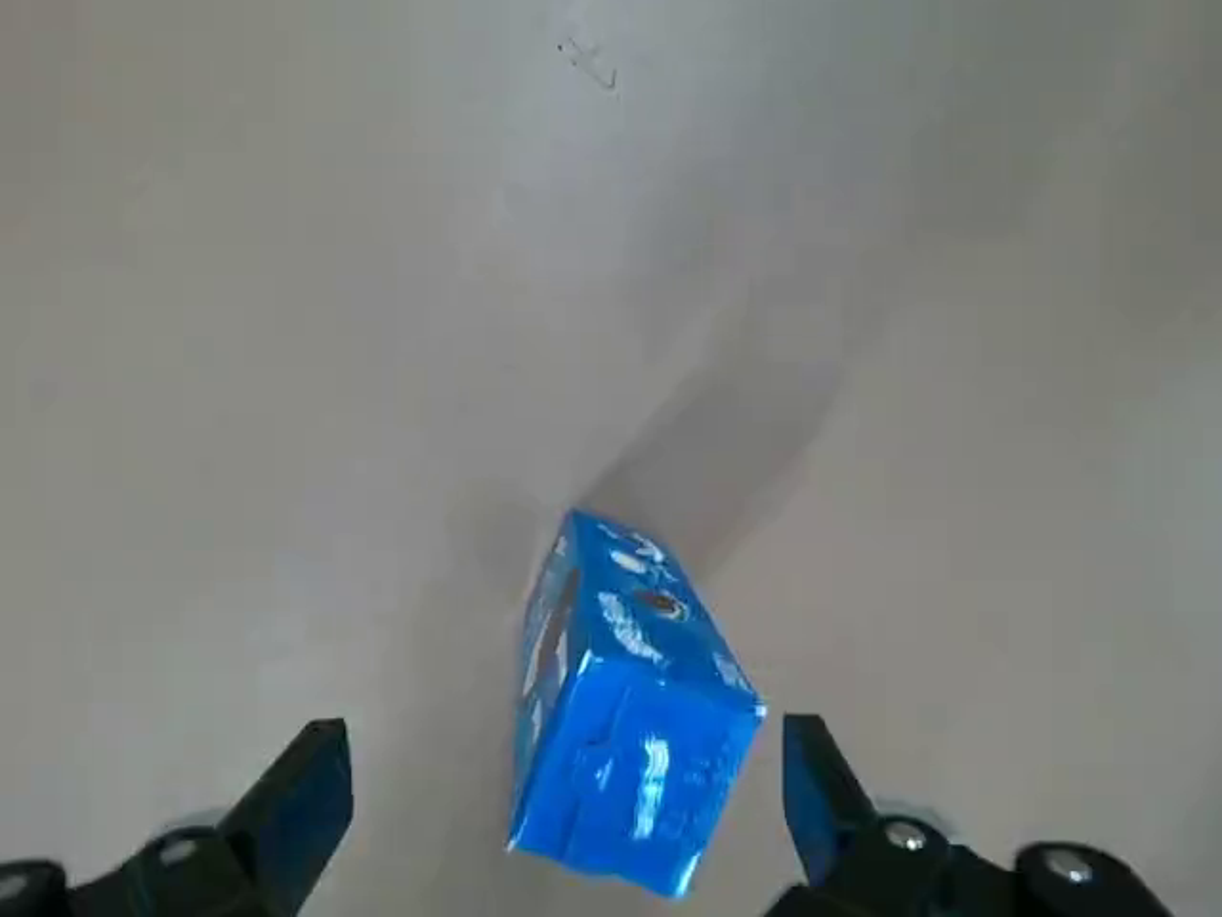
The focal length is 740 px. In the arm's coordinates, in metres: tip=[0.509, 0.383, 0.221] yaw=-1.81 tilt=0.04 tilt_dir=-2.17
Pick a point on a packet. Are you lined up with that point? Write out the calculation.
Packet: pixel (623, 736)
Where the gripper would land: (577, 626)
Error right in the picture ≈ 0.013 m
Error up in the picture ≈ -0.023 m
Picture right, in the arm's axes = (cos(yaw), sin(yaw)) = (cos(-1.81), sin(-1.81)) = (-0.237, -0.972)
Picture up, in the arm's axes = (-sin(yaw), cos(yaw)) = (0.972, -0.237)
Move = error right × picture right + error up × picture up = 0.013 × (-0.237, -0.972) + (-0.023) × (0.972, -0.237) = (-0.025, -0.007) m
Target = tip + move = (0.509, 0.383) + (-0.025, -0.007) = (0.484, 0.376) m
Length of the move = √((-0.025)² + (-0.007)²) = 0.026 m
Lined up (within 0.02 m)? 0.026 ≥ 0.02, so no
